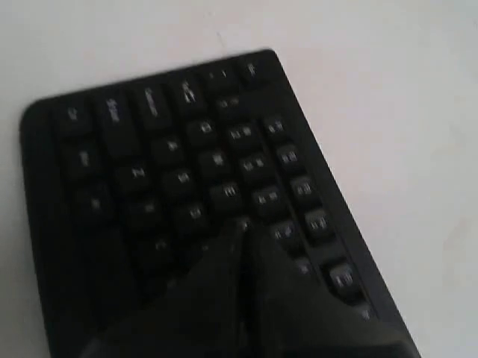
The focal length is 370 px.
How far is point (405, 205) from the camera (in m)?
0.216
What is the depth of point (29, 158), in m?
0.176
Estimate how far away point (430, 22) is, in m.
0.274
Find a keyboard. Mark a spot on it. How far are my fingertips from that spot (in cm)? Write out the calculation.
Where the fingertips would meet: at (243, 266), depth: about 12.0 cm
Keyboard: at (140, 165), depth: about 17.7 cm
Ahead = object depth - fingertip depth = 17.7 - 12.0 = 5.7 cm
Right of the fingertips: about -4.9 cm
Down from the fingertips: about -3.2 cm
Total distance = sqrt(ahead^2 + right^2 + down^2) = sqrt(5.7^2 + (-4.9)^2 + (-3.2)^2) = 8.2 cm
